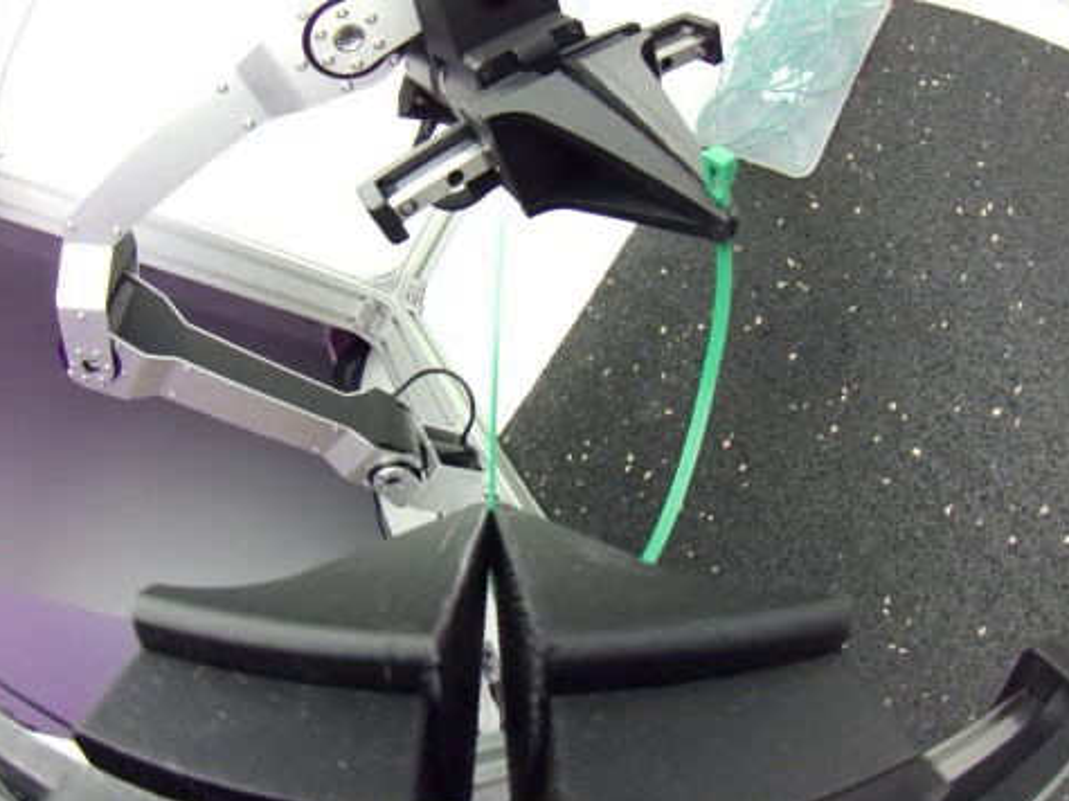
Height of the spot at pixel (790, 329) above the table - 0.0 centimeters
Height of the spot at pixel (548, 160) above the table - 23.9 centimeters
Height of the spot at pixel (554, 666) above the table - 29.6 centimeters
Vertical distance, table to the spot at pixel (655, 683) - 28.8 centimeters
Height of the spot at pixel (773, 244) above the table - 0.0 centimeters
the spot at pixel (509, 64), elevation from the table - 26.2 centimeters
